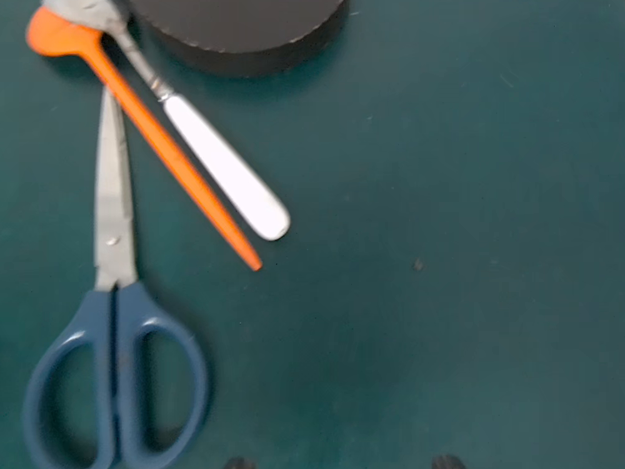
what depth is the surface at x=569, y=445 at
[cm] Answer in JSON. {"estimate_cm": 18.7}
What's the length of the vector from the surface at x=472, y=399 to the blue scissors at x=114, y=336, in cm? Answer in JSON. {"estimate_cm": 16.3}
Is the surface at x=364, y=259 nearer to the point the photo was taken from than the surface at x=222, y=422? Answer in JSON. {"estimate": false}
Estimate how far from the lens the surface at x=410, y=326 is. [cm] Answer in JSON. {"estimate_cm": 20.0}
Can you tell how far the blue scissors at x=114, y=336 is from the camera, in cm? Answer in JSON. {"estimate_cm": 18.1}
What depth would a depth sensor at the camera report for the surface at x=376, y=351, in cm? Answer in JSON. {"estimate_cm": 19.5}
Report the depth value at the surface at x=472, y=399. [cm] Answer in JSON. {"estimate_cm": 19.1}
